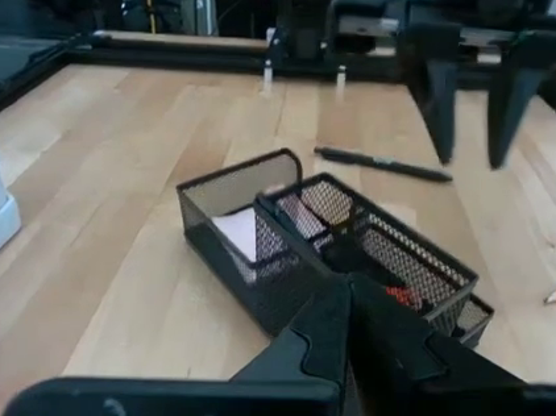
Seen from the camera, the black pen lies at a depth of 0.46m.
